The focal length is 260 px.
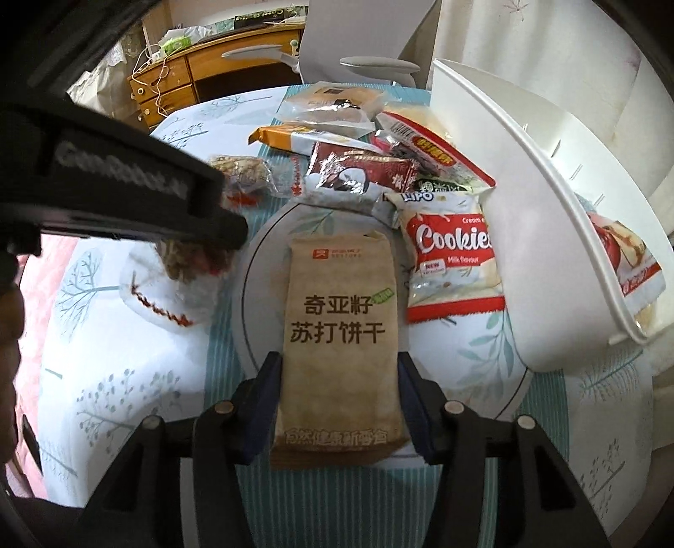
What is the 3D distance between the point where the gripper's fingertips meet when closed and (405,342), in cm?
3.8

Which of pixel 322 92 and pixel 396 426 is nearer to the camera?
pixel 396 426

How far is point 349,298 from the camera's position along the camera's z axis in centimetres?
13.1

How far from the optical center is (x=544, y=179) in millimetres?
89

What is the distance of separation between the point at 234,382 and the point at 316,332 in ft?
0.181

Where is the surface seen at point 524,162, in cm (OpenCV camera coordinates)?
(10.4, -7.1, 10.2)

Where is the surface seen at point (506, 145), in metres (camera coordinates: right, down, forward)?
(0.104, -0.090, 0.116)

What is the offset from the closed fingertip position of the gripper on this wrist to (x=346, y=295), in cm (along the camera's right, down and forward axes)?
(0.3, -3.4, 0.2)

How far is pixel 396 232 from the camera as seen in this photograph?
0.172 m

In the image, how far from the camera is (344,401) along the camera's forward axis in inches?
4.14

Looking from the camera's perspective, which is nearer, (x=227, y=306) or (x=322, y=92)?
(x=227, y=306)

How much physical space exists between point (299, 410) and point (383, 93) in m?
0.302

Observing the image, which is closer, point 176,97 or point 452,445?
point 452,445

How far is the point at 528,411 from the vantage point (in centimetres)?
11.5

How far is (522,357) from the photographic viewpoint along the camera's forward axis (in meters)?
0.127

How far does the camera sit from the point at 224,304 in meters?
0.148

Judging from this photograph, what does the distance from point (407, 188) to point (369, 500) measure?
190mm

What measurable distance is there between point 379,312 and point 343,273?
0.029 m

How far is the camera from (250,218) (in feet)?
0.587

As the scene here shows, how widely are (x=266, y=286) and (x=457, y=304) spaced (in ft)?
0.381

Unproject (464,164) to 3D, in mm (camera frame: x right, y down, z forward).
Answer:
(81, -81, 138)

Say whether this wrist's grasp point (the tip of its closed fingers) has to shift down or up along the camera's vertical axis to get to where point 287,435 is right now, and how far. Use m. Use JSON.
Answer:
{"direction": "down", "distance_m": 0.026}

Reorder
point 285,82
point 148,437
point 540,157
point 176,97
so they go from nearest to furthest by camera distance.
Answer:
1. point 148,437
2. point 540,157
3. point 176,97
4. point 285,82

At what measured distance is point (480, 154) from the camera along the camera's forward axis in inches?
6.01

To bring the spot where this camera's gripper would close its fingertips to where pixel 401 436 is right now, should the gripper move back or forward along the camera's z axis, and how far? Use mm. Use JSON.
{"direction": "back", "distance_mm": 35}

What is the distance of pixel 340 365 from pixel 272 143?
0.193m

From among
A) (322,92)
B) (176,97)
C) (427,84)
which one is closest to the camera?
(322,92)
